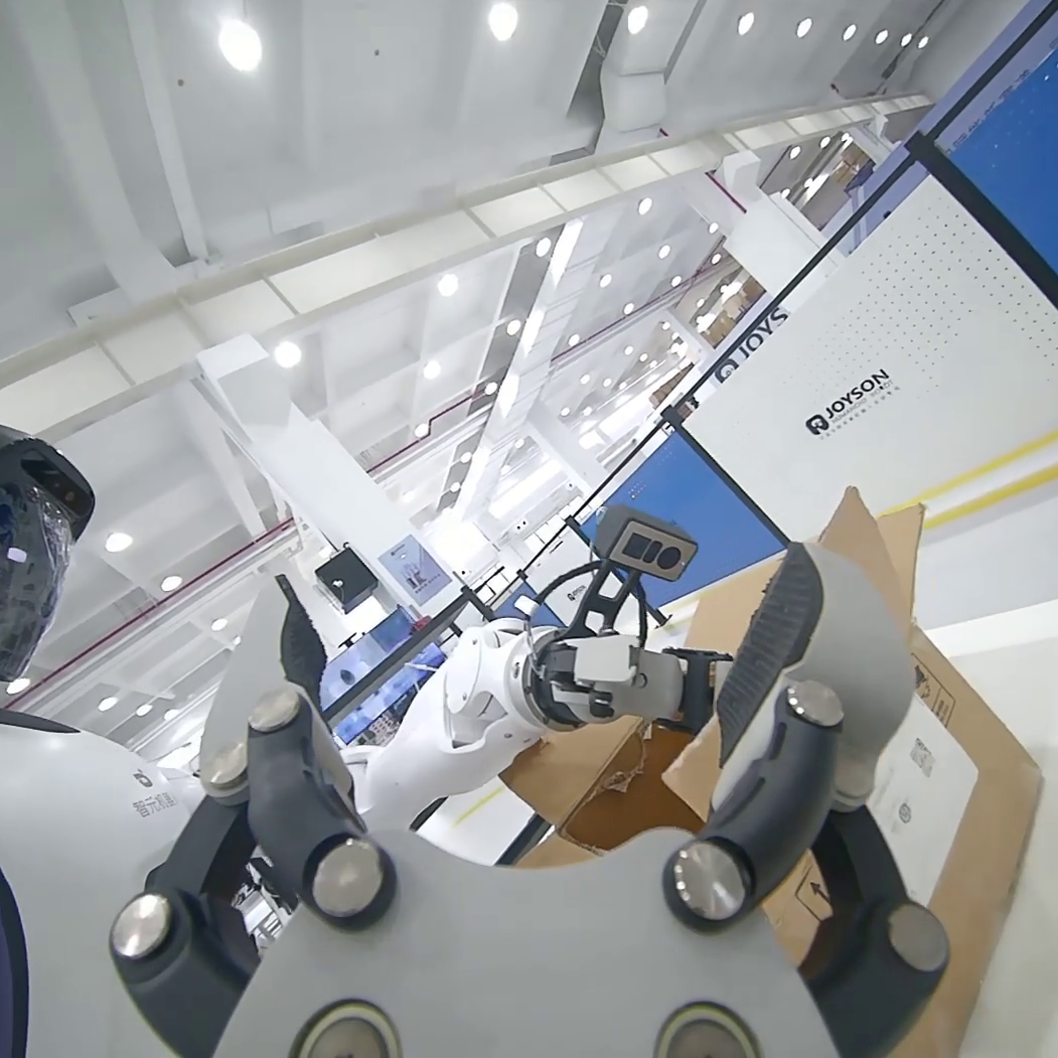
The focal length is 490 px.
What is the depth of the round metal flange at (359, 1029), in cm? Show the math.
True size ≈ 1.0 cm
Endpoints: (307, 1029), (394, 1029)
Size in the image = 394 − 307 = 87 px
Distance = focal length × true size ÷ size in the image = 490 × 1.0 ÷ 87 = 5.6 cm
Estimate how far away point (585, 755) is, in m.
0.54
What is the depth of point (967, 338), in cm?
166.5
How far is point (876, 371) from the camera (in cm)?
194.9
